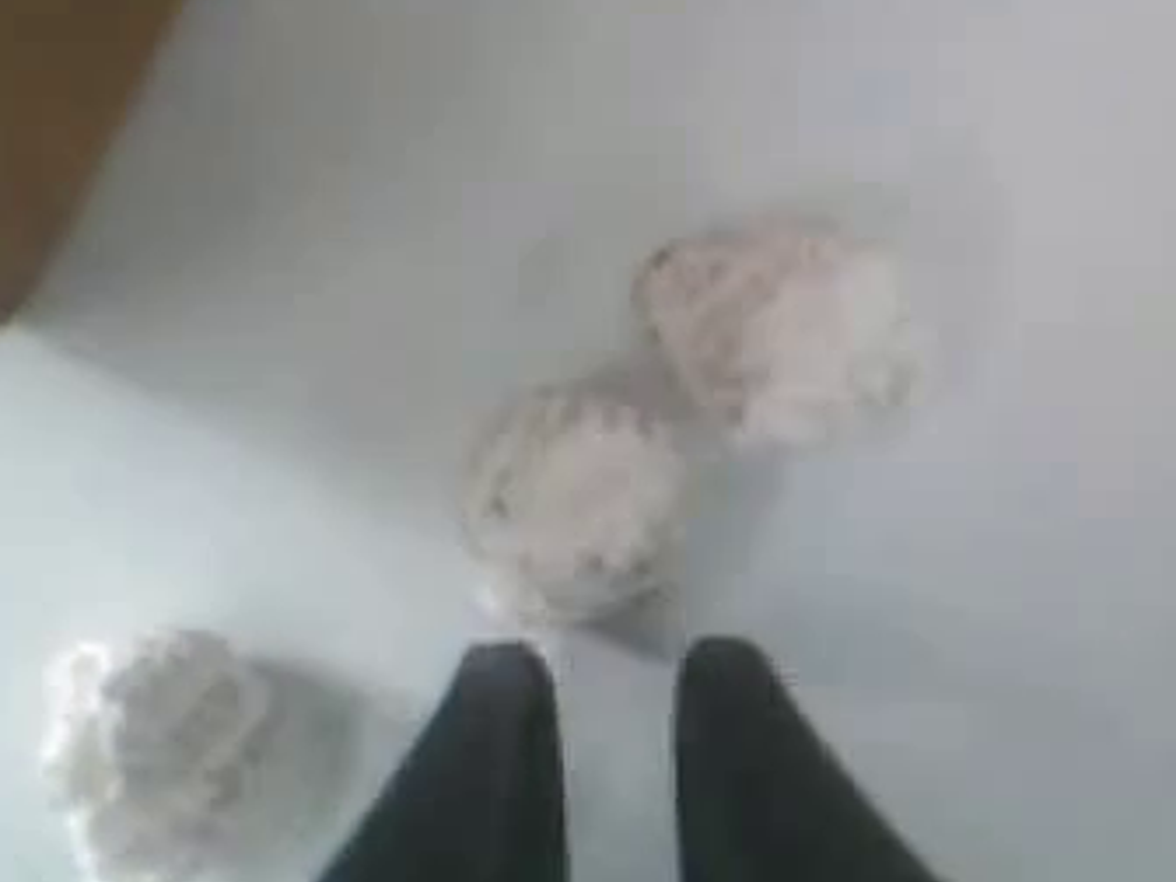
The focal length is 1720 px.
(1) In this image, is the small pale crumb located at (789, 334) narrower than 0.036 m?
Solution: yes
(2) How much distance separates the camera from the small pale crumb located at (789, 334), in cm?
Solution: 12.9 cm.
